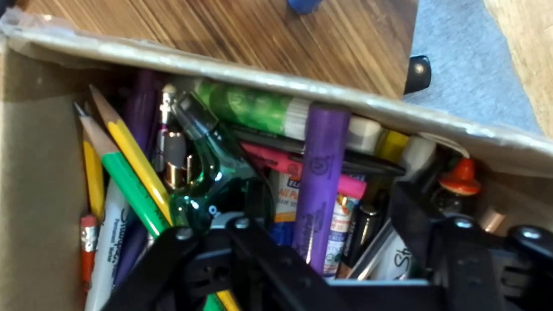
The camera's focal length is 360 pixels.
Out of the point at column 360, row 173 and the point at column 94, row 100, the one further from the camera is the point at column 360, row 173.
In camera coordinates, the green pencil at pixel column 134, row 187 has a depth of 15.7 centimetres.
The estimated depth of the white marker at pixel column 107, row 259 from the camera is 17.6 centimetres.
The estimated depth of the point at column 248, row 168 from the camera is 16.1 centimetres.
